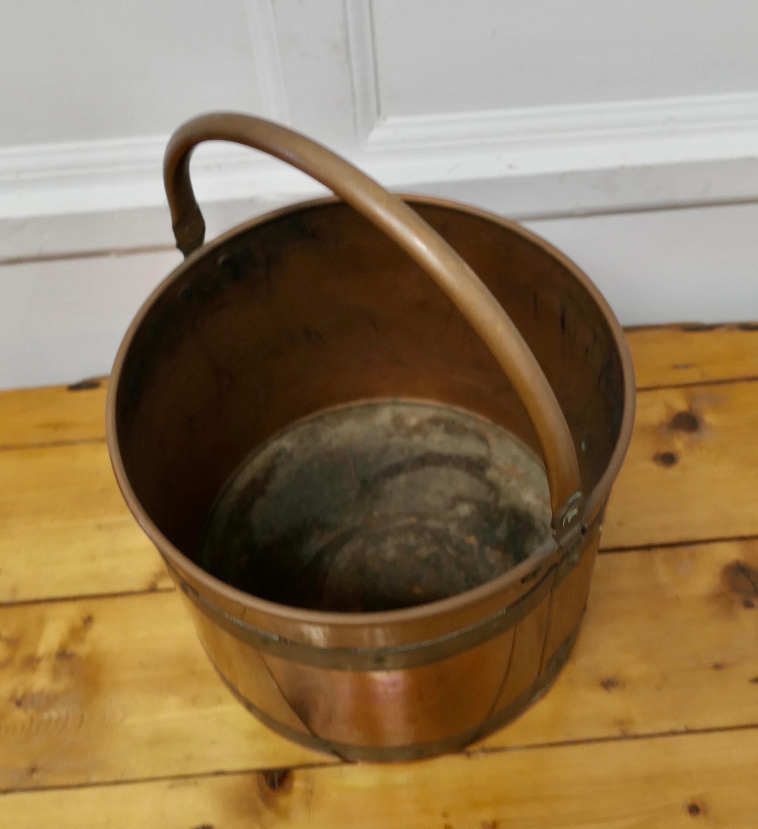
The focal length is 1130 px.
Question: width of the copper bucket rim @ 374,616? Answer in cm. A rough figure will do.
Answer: Approximately 30 centimeters.

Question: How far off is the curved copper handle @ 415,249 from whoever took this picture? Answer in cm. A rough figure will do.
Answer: That's 60 centimeters.

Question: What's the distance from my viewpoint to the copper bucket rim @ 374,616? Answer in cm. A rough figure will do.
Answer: The camera is 61 centimeters from the copper bucket rim @ 374,616.

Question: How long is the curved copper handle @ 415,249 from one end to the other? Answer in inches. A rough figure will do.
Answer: It comes to about 11 inches.

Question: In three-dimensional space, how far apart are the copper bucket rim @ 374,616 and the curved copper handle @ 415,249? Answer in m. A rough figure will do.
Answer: About 0.20 meters apart.

